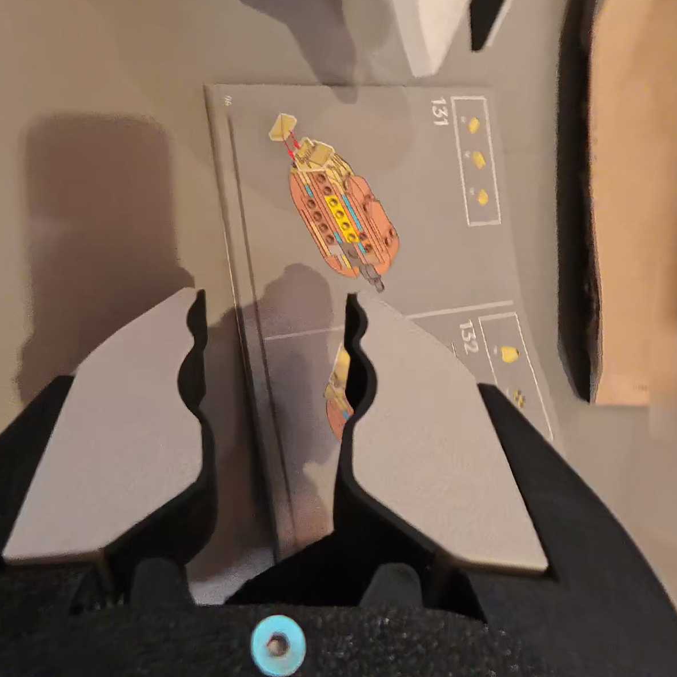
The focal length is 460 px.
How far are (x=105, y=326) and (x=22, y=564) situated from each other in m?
0.10

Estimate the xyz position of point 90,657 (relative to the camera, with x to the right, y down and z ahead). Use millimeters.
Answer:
(-26, 33, 46)

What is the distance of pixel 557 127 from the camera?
230mm

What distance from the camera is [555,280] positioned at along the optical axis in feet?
0.75

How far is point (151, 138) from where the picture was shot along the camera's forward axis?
0.505 ft

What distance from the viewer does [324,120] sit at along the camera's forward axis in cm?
18.0

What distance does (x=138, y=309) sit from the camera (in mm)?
153

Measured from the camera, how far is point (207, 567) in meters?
0.16

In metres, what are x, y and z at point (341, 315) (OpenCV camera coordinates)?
(0.000, -0.010, 0.182)

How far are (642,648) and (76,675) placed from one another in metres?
0.06

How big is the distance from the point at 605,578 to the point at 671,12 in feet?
1.00

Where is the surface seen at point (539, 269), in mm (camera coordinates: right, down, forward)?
(90, -33, 226)

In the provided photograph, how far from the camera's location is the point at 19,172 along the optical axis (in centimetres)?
13.7

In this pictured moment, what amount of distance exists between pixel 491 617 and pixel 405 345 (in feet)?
0.19

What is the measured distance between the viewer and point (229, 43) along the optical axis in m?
0.17

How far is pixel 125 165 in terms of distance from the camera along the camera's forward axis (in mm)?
150
